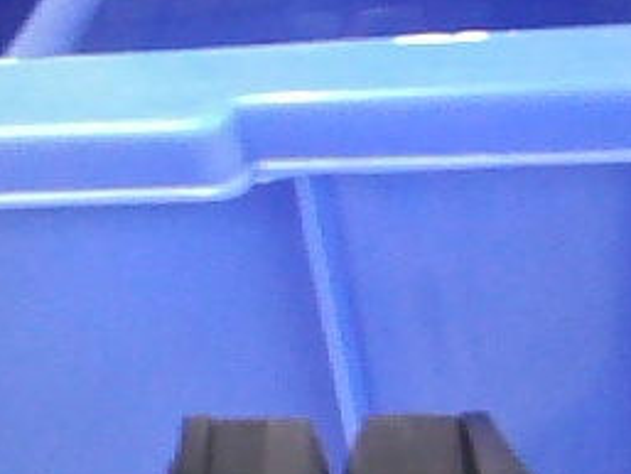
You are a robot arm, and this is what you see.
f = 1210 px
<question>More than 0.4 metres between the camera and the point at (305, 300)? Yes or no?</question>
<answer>no</answer>
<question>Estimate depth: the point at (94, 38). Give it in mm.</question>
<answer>roughly 552 millimetres</answer>
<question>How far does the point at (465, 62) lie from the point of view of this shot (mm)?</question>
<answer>roughly 188 millimetres</answer>
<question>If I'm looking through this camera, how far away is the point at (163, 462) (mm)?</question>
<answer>roughly 260 millimetres</answer>
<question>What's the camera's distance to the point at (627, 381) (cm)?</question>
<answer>roughly 23 centimetres</answer>
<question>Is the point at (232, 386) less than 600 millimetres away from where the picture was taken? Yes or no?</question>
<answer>yes</answer>
